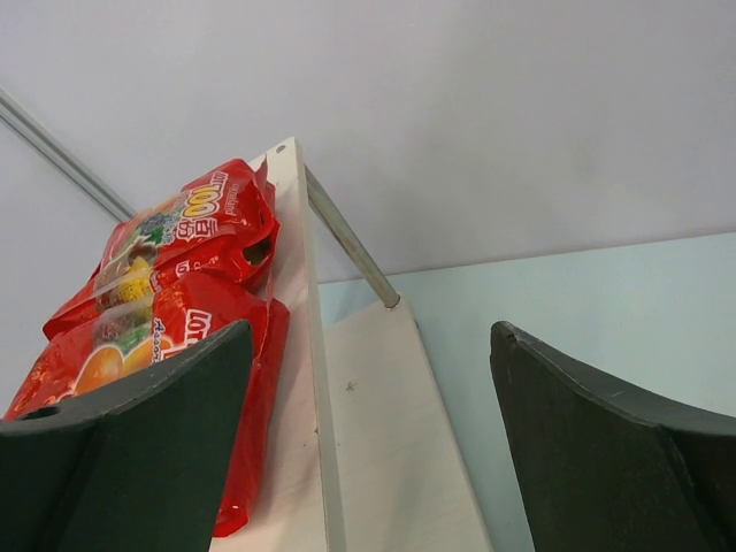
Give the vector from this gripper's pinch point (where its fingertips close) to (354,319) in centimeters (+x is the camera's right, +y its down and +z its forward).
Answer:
(-2.7, 4.6, 54.6)

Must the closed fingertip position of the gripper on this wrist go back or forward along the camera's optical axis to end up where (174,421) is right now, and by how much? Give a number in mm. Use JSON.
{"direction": "back", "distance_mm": 58}

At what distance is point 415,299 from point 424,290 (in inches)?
0.87

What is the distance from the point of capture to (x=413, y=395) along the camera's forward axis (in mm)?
551

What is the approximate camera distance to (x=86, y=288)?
11.96 inches

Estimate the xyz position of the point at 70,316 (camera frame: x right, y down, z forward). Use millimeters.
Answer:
(-205, 26, 302)

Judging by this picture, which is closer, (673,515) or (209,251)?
(673,515)

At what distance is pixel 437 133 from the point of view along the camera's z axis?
568mm

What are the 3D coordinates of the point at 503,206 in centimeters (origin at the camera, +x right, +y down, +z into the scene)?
(18.2, -10.1, 62.9)

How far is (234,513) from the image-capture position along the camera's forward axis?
0.186 metres

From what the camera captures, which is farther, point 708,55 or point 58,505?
point 708,55

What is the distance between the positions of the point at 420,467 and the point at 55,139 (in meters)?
0.810

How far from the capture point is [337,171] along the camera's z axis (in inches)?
26.10

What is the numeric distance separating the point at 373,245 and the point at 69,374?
1.801ft

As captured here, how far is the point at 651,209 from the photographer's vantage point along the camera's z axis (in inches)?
22.25

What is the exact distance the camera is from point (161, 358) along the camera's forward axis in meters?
0.235

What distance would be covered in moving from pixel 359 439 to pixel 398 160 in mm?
369

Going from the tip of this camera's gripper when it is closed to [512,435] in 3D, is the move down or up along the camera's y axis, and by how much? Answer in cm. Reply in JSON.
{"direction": "down", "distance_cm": 2.8}

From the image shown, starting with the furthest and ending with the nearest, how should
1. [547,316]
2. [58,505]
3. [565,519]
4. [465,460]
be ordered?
[547,316] > [465,460] > [565,519] > [58,505]

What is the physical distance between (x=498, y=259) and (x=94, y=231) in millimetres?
743

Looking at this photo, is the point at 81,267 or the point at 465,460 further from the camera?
the point at 81,267

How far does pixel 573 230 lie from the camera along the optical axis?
62.7 cm

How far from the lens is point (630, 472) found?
6.8cm

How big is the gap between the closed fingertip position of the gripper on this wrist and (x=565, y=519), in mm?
78

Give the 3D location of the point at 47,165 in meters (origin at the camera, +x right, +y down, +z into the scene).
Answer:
(-0.579, -0.202, 0.790)

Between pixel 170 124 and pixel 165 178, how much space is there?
0.437 feet

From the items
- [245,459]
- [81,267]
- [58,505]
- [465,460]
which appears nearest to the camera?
[58,505]
